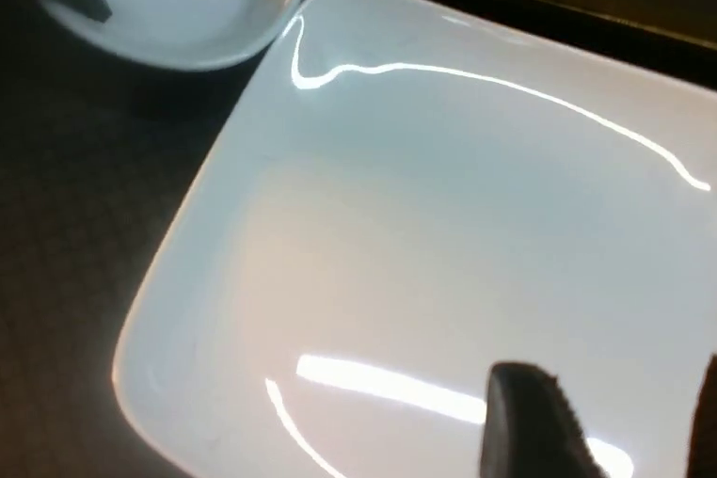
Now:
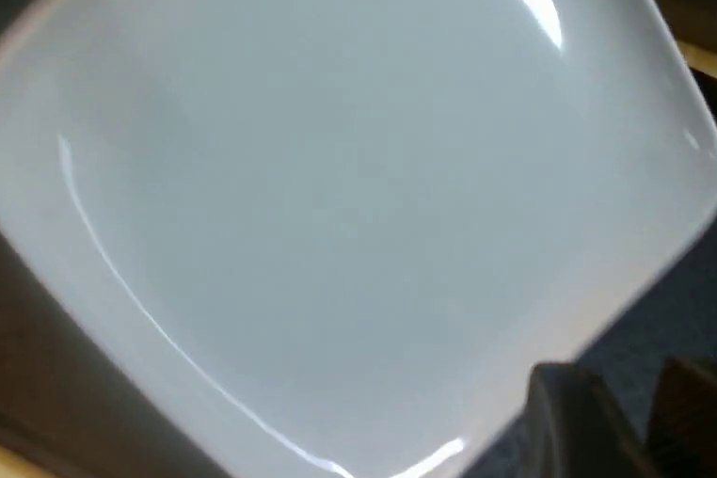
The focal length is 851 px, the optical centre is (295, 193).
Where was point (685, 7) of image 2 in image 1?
[695, 2]
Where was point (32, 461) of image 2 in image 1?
out of view
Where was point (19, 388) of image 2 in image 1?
[26, 474]
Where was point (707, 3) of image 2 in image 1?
out of view
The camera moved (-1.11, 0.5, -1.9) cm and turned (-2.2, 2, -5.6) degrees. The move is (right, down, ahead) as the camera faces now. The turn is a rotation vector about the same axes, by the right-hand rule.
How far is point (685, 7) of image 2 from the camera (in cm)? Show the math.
Same point in image 1: (695, 2)
Lens distortion: small
Corrected for the turn = (695, 2) rotated by (2.2, -2, 5.6) degrees = (681, 9)
Disparity in x = 681 - 685 = -4 px, too small to triangulate
Estimated depth ~ 40.9 cm
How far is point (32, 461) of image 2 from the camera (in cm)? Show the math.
Same point in image 1: out of view, so can't triangulate
Estimated depth ~ 31.9 cm
